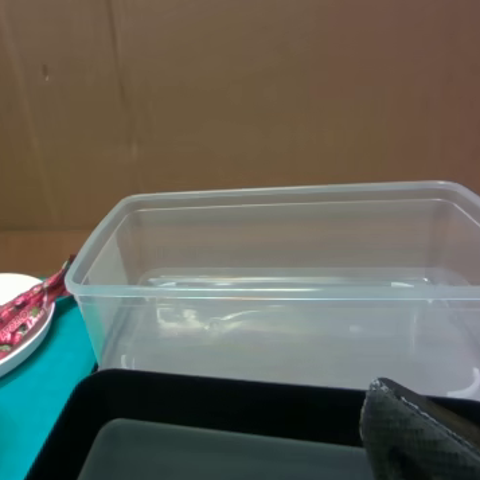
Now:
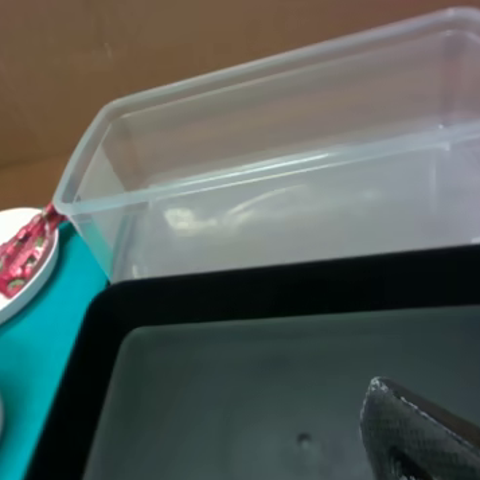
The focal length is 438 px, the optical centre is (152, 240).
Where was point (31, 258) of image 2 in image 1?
[23, 326]
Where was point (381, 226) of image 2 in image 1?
[365, 362]
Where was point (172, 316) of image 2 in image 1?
[154, 413]
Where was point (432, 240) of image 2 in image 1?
[410, 384]
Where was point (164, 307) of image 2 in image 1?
[148, 402]
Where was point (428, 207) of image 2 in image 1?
[410, 353]
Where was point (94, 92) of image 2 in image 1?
[113, 180]
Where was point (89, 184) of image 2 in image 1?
[97, 268]
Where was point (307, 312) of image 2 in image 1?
[286, 434]
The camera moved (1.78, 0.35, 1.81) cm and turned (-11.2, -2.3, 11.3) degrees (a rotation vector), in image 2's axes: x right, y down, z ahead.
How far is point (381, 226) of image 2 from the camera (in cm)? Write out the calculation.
Match in image 1: (365, 362)
Lens distortion: small
With the camera's turn undone = (365, 362) rotated by (11.2, 2.3, -11.3) degrees = (393, 231)
Shift in x = 393 - 381 = 12 px
Pixels from centre = 393 - 152 = 241 px
Depth = (focal length × move right - pixels from centre × move ahead) / shift = (438 × 1.78 - 241 × 1.81) / 12 = (779.64 - 436.21) / 12 = 343.43 / 12 = 28.6 cm
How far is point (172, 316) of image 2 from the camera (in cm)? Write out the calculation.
Match in image 1: (154, 413)
Lens distortion: small
With the camera's turn undone = (154, 413) rotated by (11.2, 2.3, -11.3) degrees = (195, 316)
Shift in x = 195 - 172 = 23 px
Pixels from centre = 195 - 152 = 43 px
Depth = (focal length × move right - pixels from centre × move ahead) / shift = (438 × 1.78 - 43 × 1.81) / 23 = (779.64 - 77.83) / 23 = 701.81 / 23 = 30.5 cm
